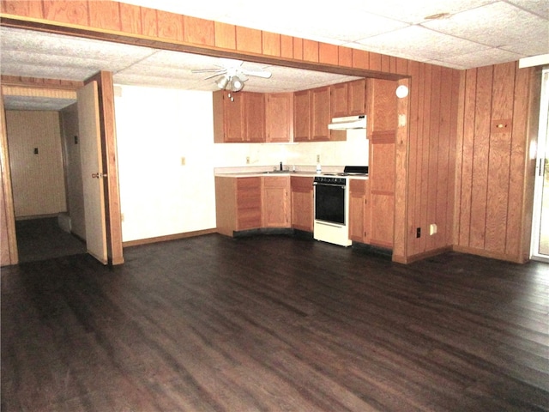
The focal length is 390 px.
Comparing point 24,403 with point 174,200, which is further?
point 174,200

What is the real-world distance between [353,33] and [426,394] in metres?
2.75

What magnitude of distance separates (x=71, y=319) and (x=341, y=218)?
3639 millimetres

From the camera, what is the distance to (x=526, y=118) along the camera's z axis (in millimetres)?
4551

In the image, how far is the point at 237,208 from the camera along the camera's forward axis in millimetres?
6242

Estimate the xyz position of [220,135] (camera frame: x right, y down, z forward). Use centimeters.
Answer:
(-90, -117, 648)

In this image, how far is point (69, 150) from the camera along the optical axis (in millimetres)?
6707

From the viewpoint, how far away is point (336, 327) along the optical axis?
3082 millimetres

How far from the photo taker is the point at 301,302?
11.8 ft

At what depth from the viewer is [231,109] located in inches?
252

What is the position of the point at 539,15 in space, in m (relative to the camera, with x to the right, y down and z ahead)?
(2.00, -1.44, 2.95)

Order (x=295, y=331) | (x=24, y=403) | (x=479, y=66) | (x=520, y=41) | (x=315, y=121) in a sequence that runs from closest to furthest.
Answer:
(x=24, y=403), (x=295, y=331), (x=520, y=41), (x=479, y=66), (x=315, y=121)

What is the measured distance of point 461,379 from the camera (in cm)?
235

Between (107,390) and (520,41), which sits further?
(520,41)

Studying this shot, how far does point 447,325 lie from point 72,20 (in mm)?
3388

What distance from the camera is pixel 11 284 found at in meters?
4.24

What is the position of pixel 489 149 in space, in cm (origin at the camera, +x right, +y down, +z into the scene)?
(270, -71, 491)

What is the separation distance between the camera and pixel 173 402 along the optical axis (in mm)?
2178

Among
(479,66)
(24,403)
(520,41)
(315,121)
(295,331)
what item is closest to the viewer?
(24,403)

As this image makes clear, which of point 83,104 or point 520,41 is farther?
point 83,104

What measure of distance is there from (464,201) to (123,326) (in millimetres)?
4414

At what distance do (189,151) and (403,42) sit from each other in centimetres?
384

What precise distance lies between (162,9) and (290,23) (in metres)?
0.96
